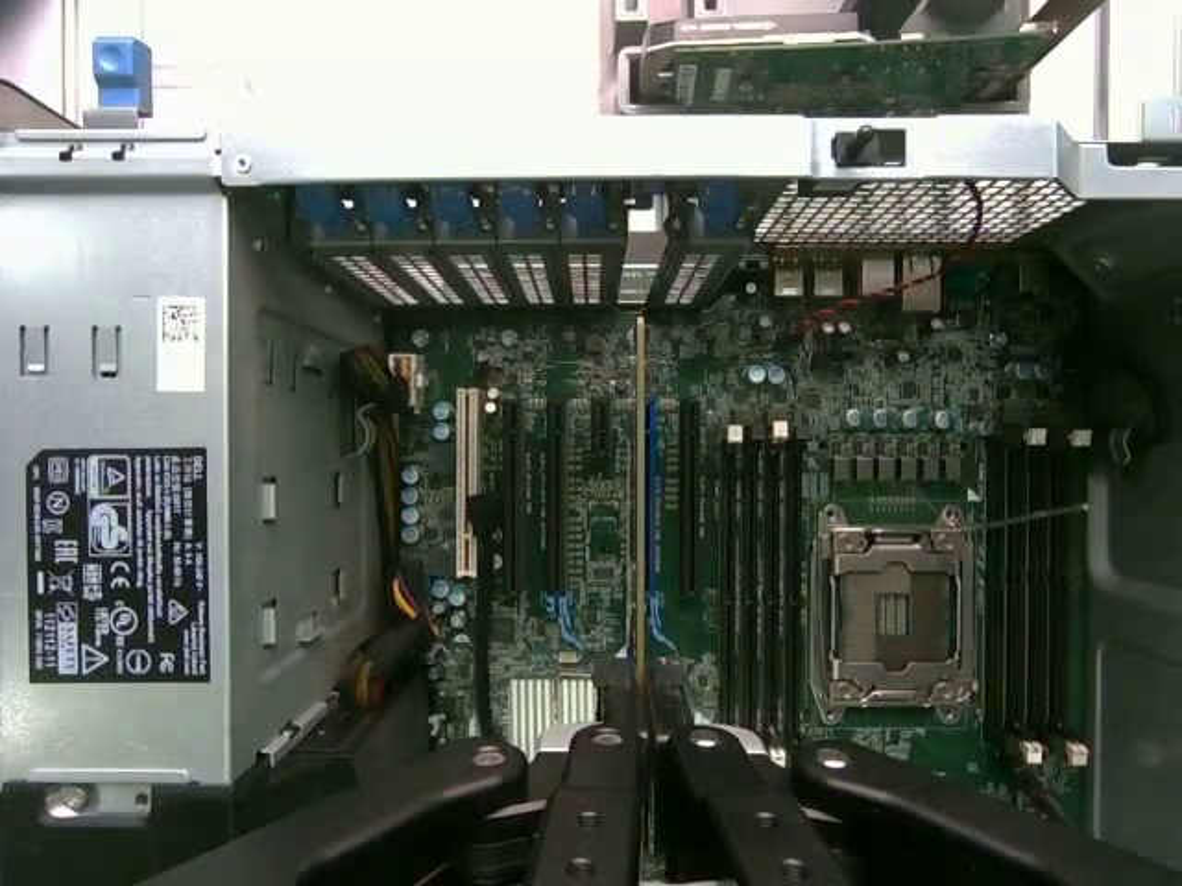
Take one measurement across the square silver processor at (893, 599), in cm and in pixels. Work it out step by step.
Actual span ≈ 8.2 cm
Edge pixels: (893, 528), (893, 706)
Span in the image = 706 - 528 = 178 px
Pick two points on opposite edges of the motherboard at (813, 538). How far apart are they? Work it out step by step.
Actual span ≈ 31.7 cm
Edge pixels: (402, 536), (1082, 540)
Span in the image = √((1082 - 402)² + (540 - 536)²) = 680 px
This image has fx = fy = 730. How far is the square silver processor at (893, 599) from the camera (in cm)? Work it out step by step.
Depth = focal length × actual span / span in the image = 730 × 8.2 / 178 = 33.6 cm
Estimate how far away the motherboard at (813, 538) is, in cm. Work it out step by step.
Depth = focal length × actual span / span in the image = 730 × 31.7 / 680 = 34.0 cm
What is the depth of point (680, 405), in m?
0.334
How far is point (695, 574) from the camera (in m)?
0.336
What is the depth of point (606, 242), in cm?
23.2
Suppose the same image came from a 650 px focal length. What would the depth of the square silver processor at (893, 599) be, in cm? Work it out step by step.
Depth = focal length × actual span / span in the image = 650 × 8.2 / 178 = 29.9 cm
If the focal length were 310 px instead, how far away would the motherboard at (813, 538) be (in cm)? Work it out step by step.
Depth = focal length × actual span / span in the image = 310 × 31.7 / 680 = 14.5 cm
